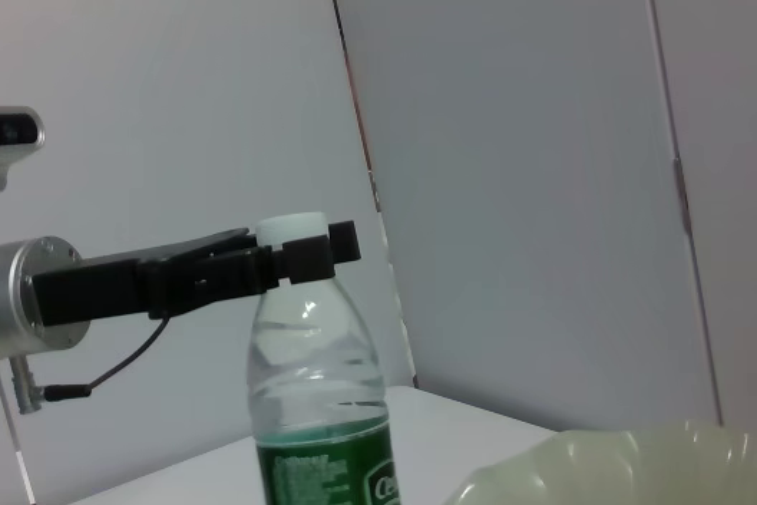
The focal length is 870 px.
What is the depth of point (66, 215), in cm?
79.4
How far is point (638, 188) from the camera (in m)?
0.581
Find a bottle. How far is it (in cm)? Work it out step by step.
Position in the image: (316, 383)
Endpoints: (259, 452), (389, 433)
Span in pixels = √((389 - 259)² + (452 - 433)²) = 131 px
Real span ≈ 5.8 cm
Distance = focal length · real span / span in pixels = 870 · 5.8 / 131 = 38.5 cm
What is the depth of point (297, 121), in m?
0.875
